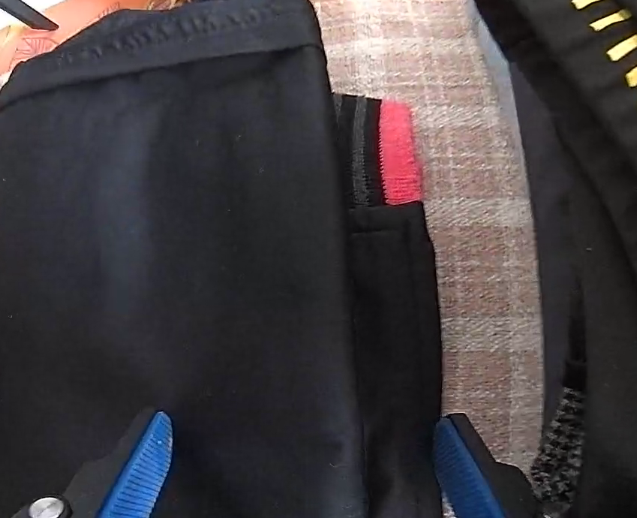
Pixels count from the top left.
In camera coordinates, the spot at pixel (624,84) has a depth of 0.060 metres.
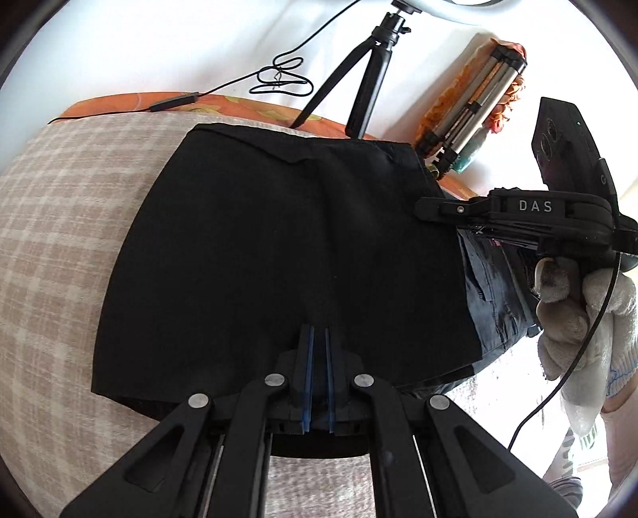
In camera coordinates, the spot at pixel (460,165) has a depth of 0.337 metres.
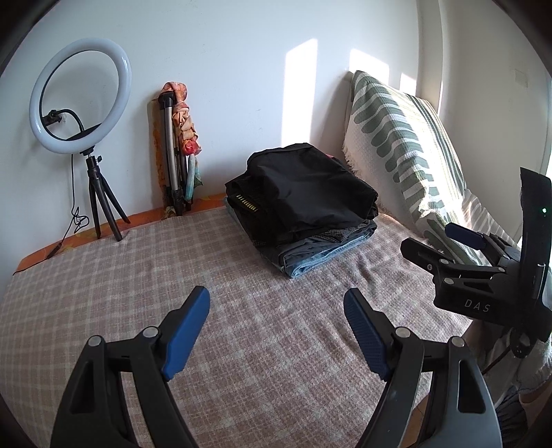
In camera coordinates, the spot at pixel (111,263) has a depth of 0.341 metres.
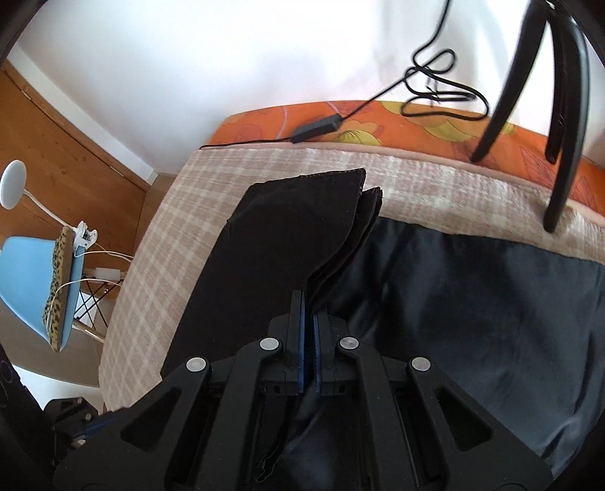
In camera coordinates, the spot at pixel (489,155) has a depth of 0.147 metres.
